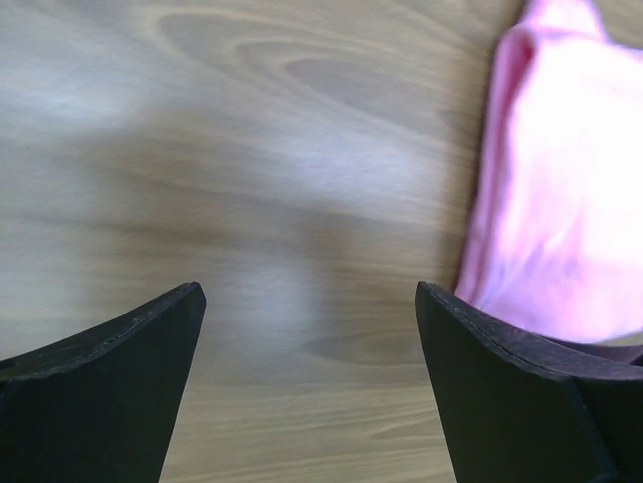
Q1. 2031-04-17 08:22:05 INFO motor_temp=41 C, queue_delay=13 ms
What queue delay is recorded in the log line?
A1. The recorded queue delay is 13 ms.

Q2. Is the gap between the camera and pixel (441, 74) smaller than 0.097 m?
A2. No

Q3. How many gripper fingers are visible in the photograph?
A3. Two gripper fingers

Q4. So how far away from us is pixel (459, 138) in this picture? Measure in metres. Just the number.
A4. 0.239

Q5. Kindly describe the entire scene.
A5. A wood-grain surface in brown and greyish tones fills most of the view. A bright pink cloth item, somewhat blurred, lies at the right side and is cut off by the edge of the frame. Two dark gripper fingers extend into view from the bottom.

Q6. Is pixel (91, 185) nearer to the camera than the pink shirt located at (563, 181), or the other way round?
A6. pixel (91, 185)

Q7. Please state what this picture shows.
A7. The picture shows a pink piece of fabric lying on a wood-grain surface, with two dark gripper fingers at the bottom edge.

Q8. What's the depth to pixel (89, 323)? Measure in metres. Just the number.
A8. 0.179

